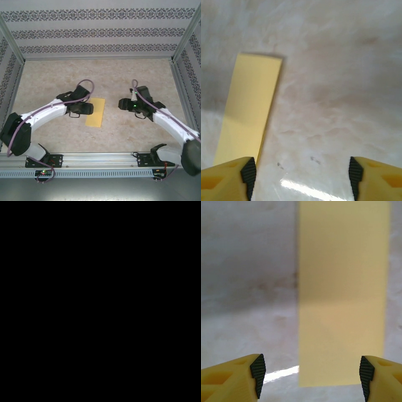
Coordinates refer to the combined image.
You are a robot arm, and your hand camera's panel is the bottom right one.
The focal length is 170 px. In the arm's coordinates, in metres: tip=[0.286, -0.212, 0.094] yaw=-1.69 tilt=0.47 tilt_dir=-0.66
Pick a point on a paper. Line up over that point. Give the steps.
Paper: pixel (343, 293)
Where the gripper would land: (293, 332)
Offset right in the picture ~ 0.056 m
Offset up in the picture ~ 0.041 m
Picture right, in the arm's axes = (cos(yaw), sin(yaw)) = (cos(-1.69), sin(-1.69)) = (-0.119, -0.993)
Picture up, in the arm's axes = (-sin(yaw), cos(yaw)) = (0.993, -0.119)
Move = offset right * picture right + offset up * picture up = 0.056 * (-0.119, -0.993) + 0.041 * (0.993, -0.119) = (0.034, -0.060) m
New position = tip + move = (0.286, -0.212) + (0.034, -0.060) = (0.320, -0.272) m
Length of the move = sqrt(0.034**2 + (-0.060)**2) = 0.069 m
Lined up before moving (within 0.02 m)? 0.069 >= 0.02, so no
